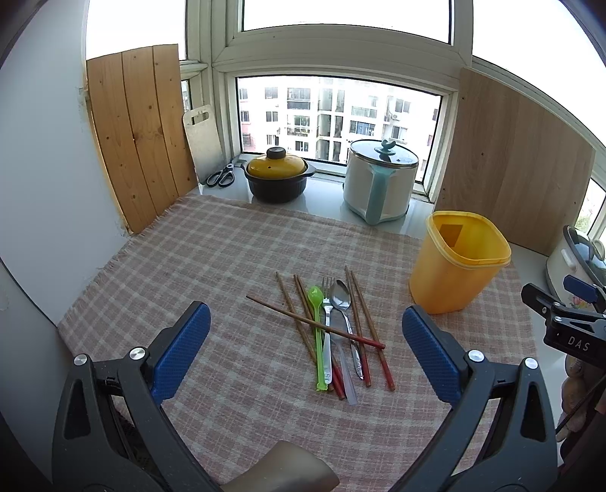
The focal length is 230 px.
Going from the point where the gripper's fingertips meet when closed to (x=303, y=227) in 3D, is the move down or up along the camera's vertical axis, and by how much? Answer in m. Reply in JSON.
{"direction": "up", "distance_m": 0.061}

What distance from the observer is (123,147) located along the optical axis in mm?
377

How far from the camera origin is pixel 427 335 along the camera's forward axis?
0.265ft

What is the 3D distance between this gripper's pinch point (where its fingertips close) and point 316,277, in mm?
278

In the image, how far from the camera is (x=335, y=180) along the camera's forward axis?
0.690 meters

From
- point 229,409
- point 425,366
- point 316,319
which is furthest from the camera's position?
point 316,319

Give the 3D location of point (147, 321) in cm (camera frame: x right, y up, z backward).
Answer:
(-26.4, -14.0, -31.3)

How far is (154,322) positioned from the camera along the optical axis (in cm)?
31.4

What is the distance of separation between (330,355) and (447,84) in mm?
634

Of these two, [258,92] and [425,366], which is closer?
[425,366]

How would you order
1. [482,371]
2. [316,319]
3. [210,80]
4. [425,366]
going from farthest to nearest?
[210,80] > [316,319] > [425,366] > [482,371]

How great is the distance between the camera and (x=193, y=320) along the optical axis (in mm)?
90

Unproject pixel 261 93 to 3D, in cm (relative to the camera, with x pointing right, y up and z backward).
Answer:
(-13.6, 47.1, -64.1)

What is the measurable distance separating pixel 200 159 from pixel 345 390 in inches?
26.98

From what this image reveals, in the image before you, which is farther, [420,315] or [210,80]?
[210,80]

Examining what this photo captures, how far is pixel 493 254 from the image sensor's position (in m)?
0.295

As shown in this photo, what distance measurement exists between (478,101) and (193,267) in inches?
29.11

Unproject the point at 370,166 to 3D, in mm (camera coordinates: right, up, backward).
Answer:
(136, 148, -448)

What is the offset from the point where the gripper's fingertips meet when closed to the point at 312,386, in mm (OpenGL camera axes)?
(11, -158, -131)

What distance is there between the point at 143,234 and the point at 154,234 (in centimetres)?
3.8

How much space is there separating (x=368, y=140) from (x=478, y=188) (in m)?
0.322

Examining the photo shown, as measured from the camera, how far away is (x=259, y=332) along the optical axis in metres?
0.321

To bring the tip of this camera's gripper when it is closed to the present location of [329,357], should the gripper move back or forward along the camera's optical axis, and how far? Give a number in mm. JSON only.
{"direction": "forward", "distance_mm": 155}

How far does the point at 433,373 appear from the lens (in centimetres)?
7.2

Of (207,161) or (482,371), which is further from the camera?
(207,161)

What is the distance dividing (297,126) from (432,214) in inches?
21.27

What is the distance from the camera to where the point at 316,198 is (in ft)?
1.998
